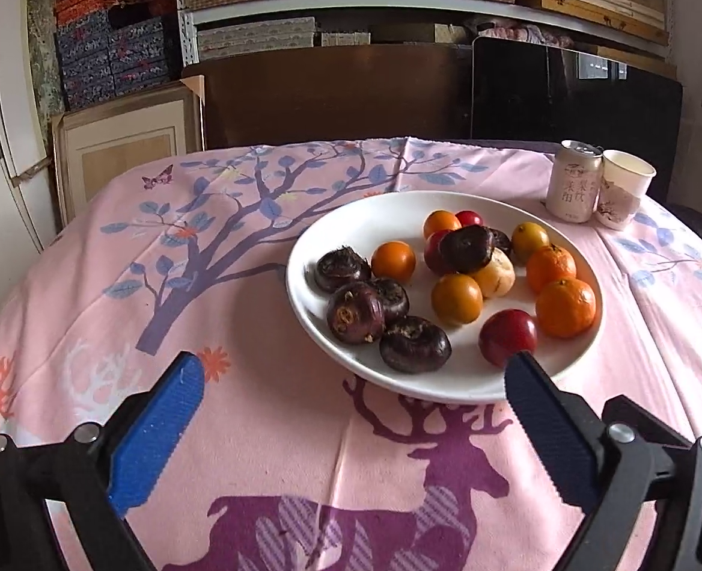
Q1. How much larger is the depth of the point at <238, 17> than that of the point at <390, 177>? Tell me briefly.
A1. The extra depth of the point at <238, 17> over the point at <390, 177> is 44.7 centimeters.

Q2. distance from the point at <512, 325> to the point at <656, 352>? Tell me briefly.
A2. The Euclidean distance from the point at <512, 325> to the point at <656, 352> measures 16.1 centimeters.

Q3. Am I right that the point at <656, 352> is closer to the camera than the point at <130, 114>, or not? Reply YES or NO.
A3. YES

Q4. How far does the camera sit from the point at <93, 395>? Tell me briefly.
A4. The point at <93, 395> lies at roughly 21.9 centimeters from the camera.

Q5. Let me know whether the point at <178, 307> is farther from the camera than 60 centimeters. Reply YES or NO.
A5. NO

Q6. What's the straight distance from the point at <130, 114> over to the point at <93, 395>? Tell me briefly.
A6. Between the point at <130, 114> and the point at <93, 395>, the distance is 114.3 centimeters.

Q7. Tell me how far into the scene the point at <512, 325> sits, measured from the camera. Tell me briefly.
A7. From the lens, the point at <512, 325> is about 21.4 centimeters away.

